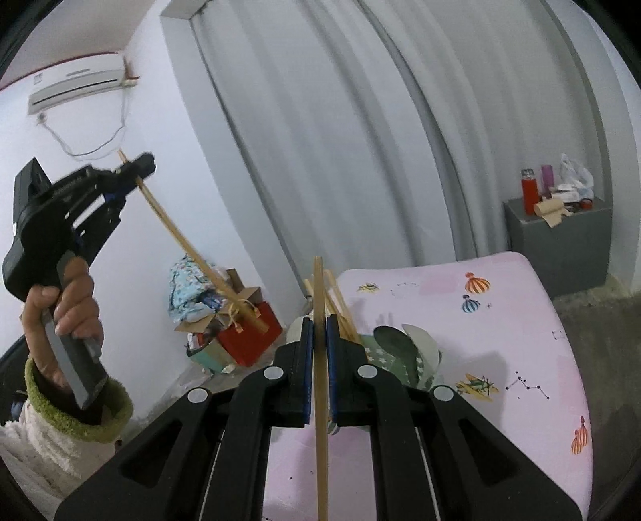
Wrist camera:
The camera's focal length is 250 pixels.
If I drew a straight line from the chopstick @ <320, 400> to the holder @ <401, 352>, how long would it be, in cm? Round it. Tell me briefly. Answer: approx 16 cm
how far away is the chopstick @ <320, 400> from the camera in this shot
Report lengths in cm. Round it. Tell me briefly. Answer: 11 cm.
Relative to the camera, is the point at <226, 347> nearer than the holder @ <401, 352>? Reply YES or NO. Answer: NO
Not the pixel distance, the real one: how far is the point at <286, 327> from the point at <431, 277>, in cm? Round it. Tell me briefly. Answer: I'd say 115 cm.
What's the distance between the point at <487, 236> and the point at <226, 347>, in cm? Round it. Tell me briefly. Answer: Roughly 155 cm in a straight line.
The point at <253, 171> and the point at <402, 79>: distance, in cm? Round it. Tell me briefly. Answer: Roughly 104 cm in a straight line.
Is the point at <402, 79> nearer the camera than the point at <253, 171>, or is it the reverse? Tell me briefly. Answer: It's the point at <402, 79>.
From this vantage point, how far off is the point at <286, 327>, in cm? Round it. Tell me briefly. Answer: About 157 cm from the camera.
